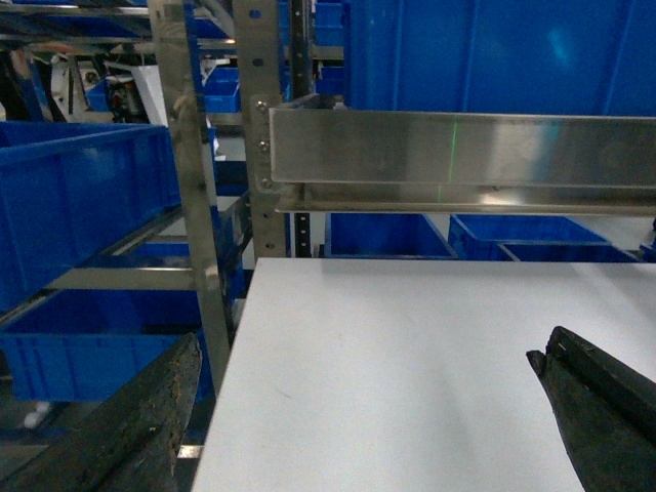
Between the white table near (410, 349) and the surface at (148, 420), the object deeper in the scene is the white table near (410, 349).
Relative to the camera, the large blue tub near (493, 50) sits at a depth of 15.2 inches.
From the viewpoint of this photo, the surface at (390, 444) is 12.0 inches away.
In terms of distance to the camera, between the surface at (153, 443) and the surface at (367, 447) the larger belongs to the surface at (367, 447).
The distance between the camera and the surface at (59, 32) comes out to 34.6 inches.
